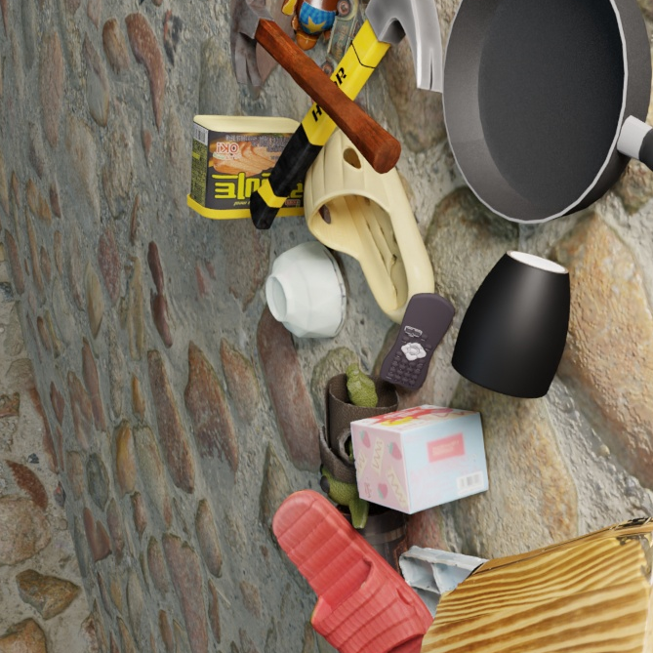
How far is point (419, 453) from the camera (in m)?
0.819
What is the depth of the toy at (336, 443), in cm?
95.1
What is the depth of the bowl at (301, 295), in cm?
103.8
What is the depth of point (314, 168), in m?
1.002
